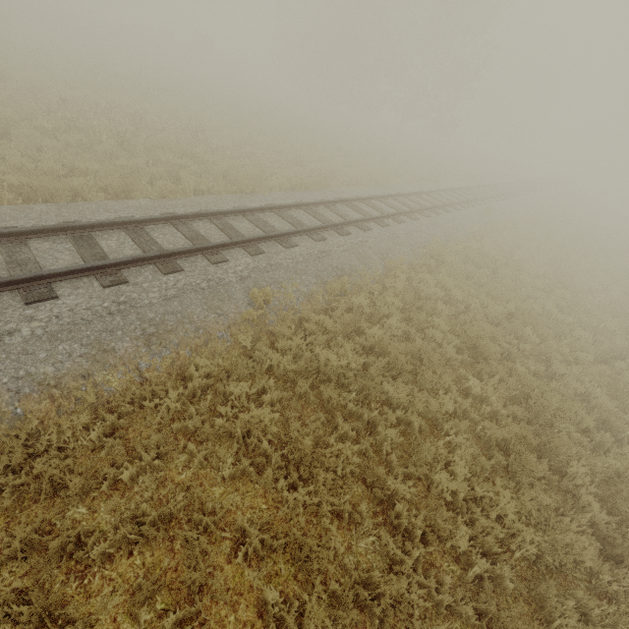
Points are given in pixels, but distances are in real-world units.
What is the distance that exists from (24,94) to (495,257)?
68.9 feet

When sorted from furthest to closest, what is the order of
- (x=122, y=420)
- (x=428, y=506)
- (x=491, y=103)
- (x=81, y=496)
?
(x=491, y=103), (x=428, y=506), (x=122, y=420), (x=81, y=496)

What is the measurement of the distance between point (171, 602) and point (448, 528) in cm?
363

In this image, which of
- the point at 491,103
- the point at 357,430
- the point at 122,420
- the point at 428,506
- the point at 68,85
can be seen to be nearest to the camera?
the point at 122,420

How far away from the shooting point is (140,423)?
4715 mm

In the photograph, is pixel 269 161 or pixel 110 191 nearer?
pixel 110 191

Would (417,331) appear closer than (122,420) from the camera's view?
No

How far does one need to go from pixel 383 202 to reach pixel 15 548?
14573 mm

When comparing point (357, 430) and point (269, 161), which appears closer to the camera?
point (357, 430)

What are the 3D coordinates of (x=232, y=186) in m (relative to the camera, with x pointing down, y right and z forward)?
(-4.76, -3.05, 11.67)

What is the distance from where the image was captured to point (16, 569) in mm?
3258

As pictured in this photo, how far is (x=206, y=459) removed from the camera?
4.57 m

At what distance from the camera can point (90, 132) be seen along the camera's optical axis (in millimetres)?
12570

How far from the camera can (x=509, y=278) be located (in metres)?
11.4

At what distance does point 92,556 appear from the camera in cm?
330

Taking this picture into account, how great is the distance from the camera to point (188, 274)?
659cm

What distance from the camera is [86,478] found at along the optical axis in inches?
143

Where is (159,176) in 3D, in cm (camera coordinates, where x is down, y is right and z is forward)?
(-481, -539, 1095)

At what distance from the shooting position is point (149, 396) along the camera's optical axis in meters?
4.36

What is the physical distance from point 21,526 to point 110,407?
1663 mm
